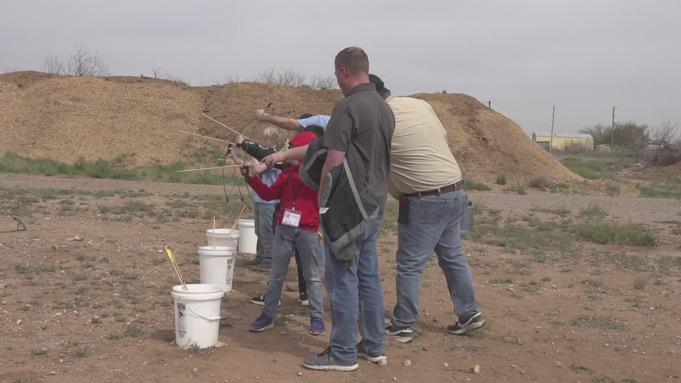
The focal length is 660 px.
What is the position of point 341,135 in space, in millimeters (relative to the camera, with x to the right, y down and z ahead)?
(5, -315, 3727)

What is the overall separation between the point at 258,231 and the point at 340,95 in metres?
24.9

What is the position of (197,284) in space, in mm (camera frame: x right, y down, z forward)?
(-989, 648, 4582)

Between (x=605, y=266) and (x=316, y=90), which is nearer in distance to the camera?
(x=605, y=266)

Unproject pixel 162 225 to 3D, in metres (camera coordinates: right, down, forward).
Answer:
(-2.58, 0.50, 9.57)

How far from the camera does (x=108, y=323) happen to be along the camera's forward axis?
4.96 m

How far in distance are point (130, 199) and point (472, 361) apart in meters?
9.03

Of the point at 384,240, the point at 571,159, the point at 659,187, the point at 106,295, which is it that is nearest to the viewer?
the point at 106,295

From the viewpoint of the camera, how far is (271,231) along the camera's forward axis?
6.79m

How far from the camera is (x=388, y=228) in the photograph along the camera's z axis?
10.1 metres

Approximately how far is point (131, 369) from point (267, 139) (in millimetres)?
2332

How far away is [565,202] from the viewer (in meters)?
16.6

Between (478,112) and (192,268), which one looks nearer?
(192,268)

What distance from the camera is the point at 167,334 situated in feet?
15.5

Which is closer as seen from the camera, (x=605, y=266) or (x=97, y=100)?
(x=605, y=266)

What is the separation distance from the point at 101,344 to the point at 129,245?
11.9 feet

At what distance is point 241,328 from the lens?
5039 mm

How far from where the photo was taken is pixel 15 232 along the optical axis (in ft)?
27.1

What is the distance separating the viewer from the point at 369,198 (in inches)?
152

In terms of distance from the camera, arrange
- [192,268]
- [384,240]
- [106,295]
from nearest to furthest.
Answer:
[106,295] → [192,268] → [384,240]

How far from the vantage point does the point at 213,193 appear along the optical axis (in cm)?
1470

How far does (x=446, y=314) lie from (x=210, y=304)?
7.29 feet

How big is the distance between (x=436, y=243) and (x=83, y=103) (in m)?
26.3
